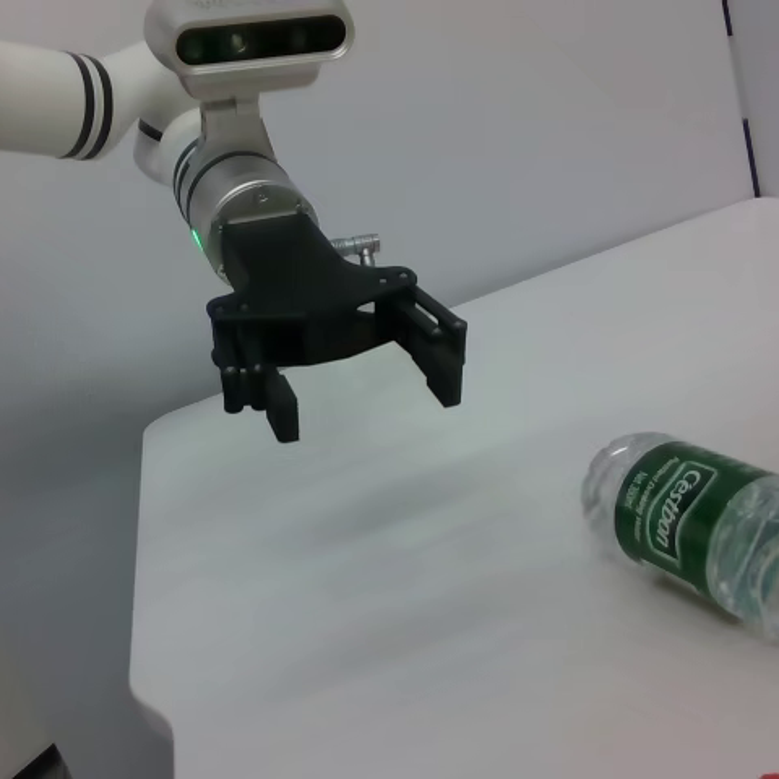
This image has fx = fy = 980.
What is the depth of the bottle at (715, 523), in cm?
40.9
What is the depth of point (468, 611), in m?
0.483
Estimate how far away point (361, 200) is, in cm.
87.8
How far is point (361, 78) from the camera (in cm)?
84.0
